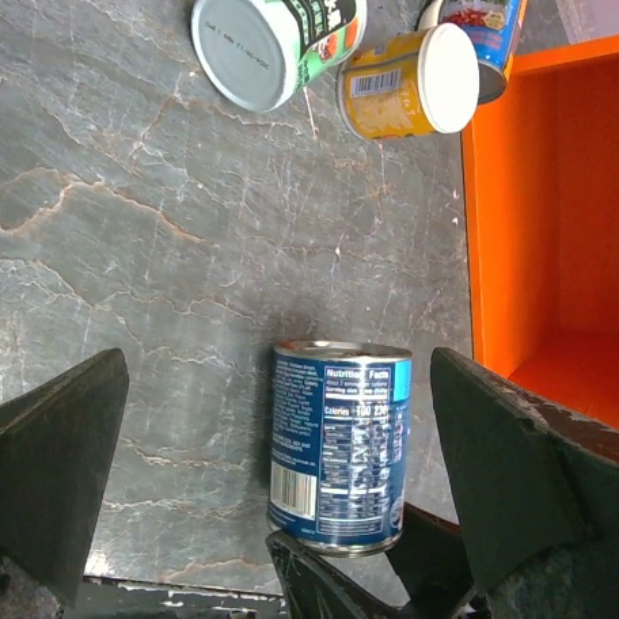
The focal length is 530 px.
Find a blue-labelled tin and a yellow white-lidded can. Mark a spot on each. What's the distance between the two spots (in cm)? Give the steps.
Blue-labelled tin: at (340, 394), depth: about 28.5 cm
Yellow white-lidded can: at (413, 86), depth: about 32.5 cm
Offset in the image plane: about 18.8 cm
Depth offset = 32.5 - 28.5 = 4.0 cm
Total distance = sqrt(offset in the image plane^2 + depth offset^2) = sqrt(18.8^2 + 4.0^2) = 19.2 cm
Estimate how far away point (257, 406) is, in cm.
34.1
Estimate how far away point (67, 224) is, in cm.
24.4
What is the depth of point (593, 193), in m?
0.638
